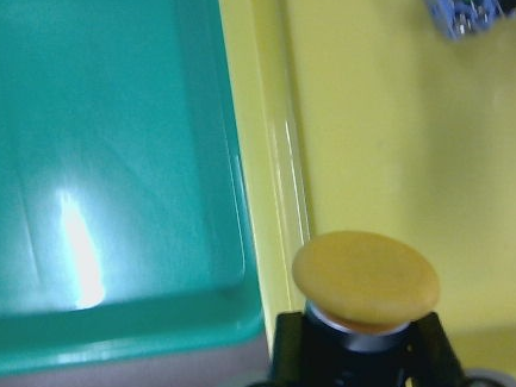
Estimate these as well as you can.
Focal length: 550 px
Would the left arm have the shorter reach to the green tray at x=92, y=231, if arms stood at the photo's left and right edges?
yes
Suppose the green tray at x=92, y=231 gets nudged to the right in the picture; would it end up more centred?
yes
